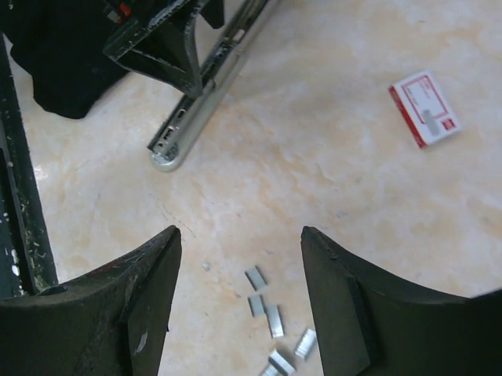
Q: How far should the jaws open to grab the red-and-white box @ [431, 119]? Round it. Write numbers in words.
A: four centimetres
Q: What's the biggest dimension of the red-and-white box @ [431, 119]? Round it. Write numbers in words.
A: seven centimetres
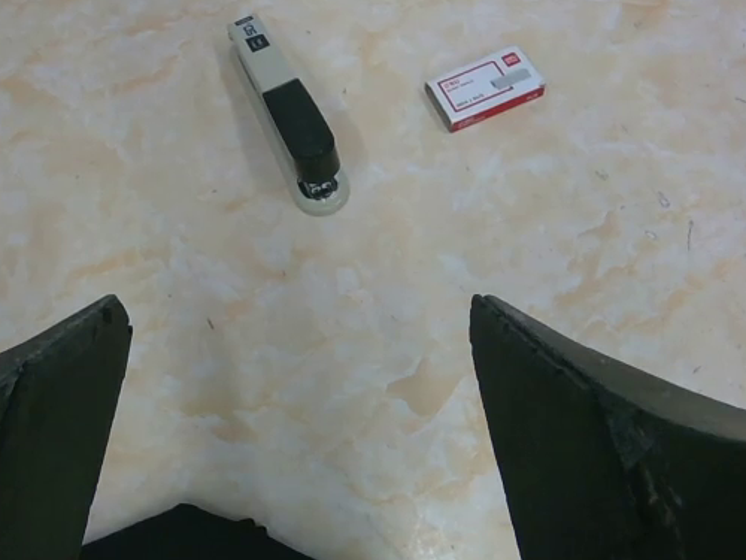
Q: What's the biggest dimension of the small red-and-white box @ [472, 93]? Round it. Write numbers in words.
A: seven centimetres
